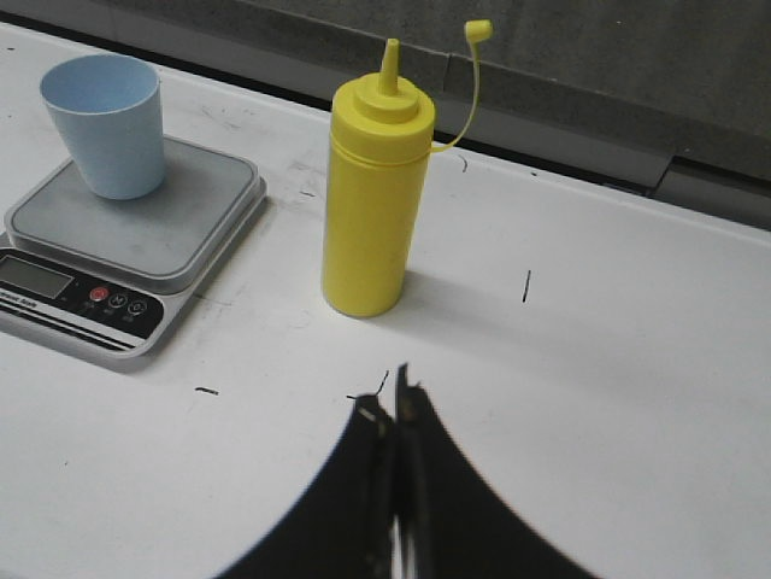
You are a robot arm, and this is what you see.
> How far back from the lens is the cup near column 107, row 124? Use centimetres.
Roughly 38.8 centimetres
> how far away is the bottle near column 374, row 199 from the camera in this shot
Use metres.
Roughly 0.360 metres
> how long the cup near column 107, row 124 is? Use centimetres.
Roughly 10.1 centimetres
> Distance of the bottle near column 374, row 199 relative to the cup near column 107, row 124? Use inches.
Roughly 7.2 inches
